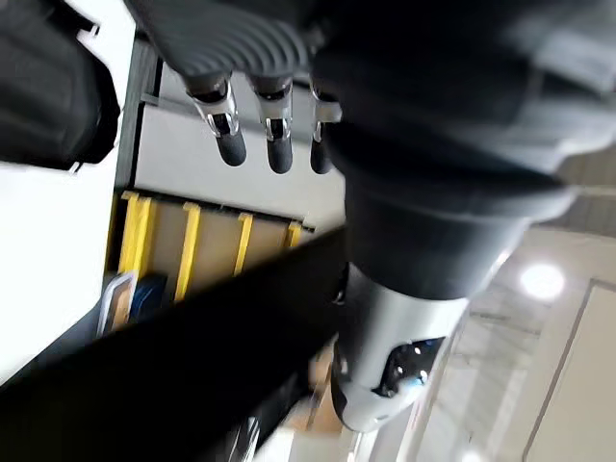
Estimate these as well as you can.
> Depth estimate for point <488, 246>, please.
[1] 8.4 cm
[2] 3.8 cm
1
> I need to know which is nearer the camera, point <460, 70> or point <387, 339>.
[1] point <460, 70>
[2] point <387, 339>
1
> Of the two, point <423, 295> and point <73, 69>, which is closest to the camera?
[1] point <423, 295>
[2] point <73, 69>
1
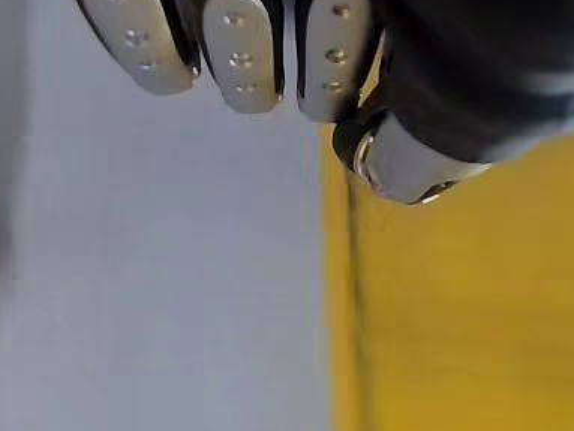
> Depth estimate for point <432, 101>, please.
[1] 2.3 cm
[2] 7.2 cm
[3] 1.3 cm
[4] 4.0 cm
2
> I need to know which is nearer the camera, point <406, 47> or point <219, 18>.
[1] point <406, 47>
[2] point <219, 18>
1
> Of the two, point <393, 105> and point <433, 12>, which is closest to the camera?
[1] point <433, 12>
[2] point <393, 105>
1
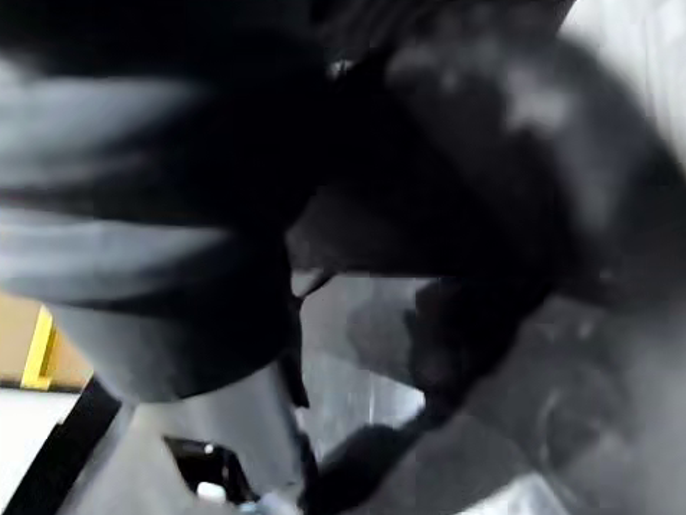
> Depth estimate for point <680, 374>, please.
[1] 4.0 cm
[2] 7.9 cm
2
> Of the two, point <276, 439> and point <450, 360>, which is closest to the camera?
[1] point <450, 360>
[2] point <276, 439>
2
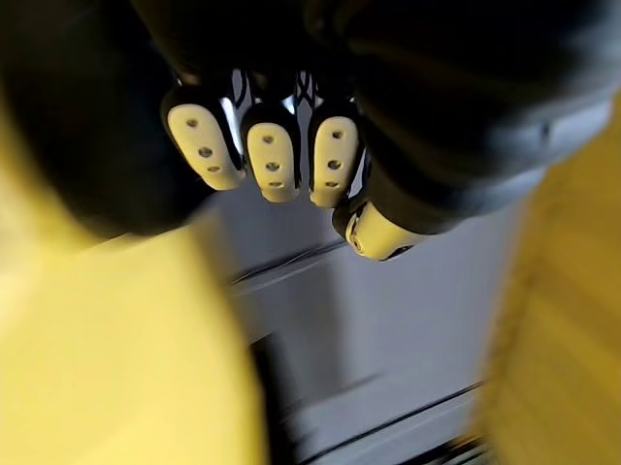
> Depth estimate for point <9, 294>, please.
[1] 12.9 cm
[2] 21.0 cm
1
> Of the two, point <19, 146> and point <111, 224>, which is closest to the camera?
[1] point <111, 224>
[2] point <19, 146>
2
